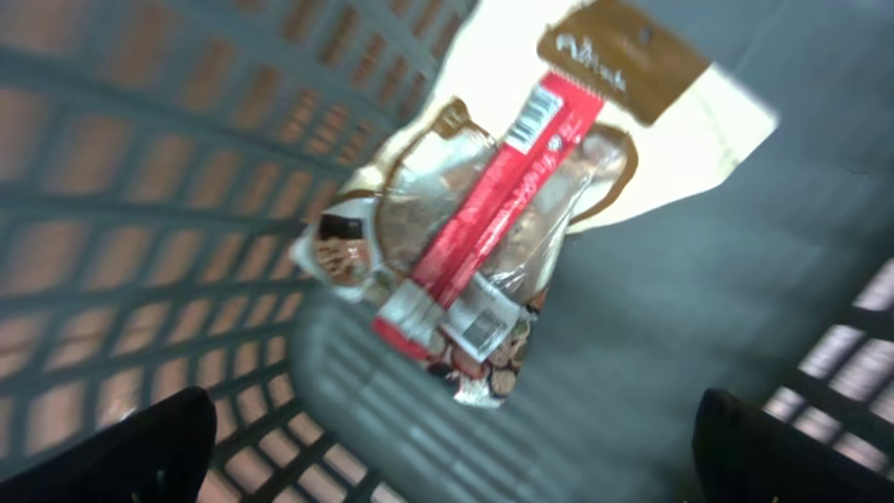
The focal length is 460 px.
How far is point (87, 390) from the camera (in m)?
0.180
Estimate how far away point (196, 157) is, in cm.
16.5
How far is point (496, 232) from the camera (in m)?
0.227
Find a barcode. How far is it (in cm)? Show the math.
Pixel: (545, 104)
Endpoints: (516, 148), (551, 92)
Size in the image = sqrt((551 - 516)^2 + (148 - 92)^2) = 66 px
Real size: about 3.4 cm
Depth = focal length * real size / size in the image = 460 * 3.4 / 66 = 23.7 cm
